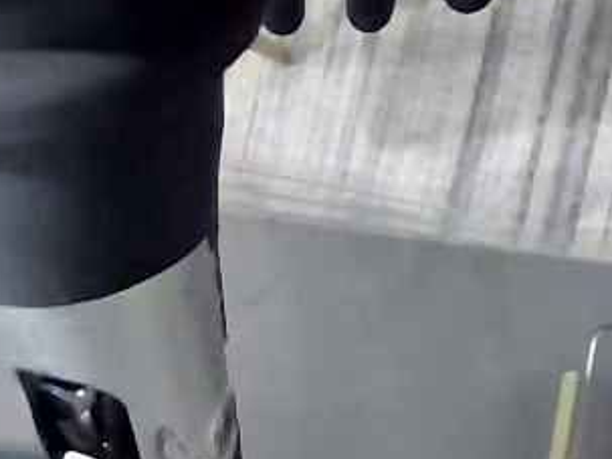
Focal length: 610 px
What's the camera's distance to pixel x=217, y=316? From the lens, pixel x=217, y=316 is about 7.3cm away.
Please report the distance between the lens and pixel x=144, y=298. The distance from the camera to pixel x=144, y=298 comes out to 6.2cm.
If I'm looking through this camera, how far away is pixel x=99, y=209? Pixel x=99, y=209 is at a depth of 5.5cm.
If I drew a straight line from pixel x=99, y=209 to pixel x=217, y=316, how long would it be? The Euclidean distance from pixel x=99, y=209 to pixel x=217, y=316 measures 2.3cm.
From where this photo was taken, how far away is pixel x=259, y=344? The camera is separated from pixel x=259, y=344 by 17.7cm.
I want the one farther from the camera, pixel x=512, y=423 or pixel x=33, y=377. Of the pair pixel x=512, y=423 and pixel x=33, y=377, the one farther out is pixel x=512, y=423.
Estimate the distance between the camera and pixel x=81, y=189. In this image, the depth of pixel x=81, y=189 is roughly 5.3cm.
